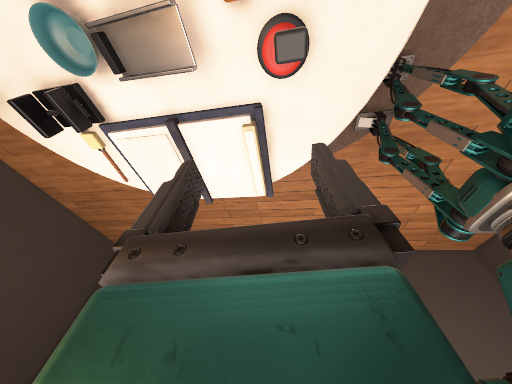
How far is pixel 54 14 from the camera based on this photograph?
36.7cm

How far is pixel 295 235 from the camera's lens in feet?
0.205

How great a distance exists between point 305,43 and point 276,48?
0.051 m

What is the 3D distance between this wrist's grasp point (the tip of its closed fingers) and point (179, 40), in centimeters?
35.2

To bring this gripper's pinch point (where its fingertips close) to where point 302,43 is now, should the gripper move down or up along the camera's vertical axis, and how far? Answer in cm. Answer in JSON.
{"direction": "up", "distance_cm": 24.1}

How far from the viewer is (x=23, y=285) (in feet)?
6.193

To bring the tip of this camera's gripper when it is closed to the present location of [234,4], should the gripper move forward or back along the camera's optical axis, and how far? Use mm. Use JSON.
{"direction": "forward", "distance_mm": 192}

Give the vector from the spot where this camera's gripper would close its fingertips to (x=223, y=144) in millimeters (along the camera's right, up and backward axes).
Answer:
(-94, 118, -376)

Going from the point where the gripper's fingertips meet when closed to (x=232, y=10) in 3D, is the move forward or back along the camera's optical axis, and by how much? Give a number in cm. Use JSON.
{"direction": "forward", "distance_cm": 19.8}

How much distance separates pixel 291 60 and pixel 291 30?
0.138 ft

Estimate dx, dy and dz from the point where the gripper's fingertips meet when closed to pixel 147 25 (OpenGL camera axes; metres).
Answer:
(-0.200, 0.288, -0.182)

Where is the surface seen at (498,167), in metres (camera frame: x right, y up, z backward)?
(0.622, 0.063, -0.461)

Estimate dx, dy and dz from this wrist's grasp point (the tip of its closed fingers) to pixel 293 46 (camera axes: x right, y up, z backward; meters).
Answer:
(0.069, 0.239, -0.170)

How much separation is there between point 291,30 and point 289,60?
0.042 m

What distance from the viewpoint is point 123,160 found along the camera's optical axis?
0.648 metres

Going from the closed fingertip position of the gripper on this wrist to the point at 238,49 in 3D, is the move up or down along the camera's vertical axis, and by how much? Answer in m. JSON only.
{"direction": "up", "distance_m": 0.290}

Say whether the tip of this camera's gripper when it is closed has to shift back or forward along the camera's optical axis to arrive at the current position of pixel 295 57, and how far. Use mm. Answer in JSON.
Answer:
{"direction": "forward", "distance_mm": 180}

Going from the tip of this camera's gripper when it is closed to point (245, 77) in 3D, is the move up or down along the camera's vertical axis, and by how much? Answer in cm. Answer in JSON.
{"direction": "up", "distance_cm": 25.2}

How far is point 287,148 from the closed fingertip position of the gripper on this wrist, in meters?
0.428

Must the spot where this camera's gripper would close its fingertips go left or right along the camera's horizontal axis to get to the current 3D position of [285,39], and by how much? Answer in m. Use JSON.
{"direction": "right", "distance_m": 0.054}
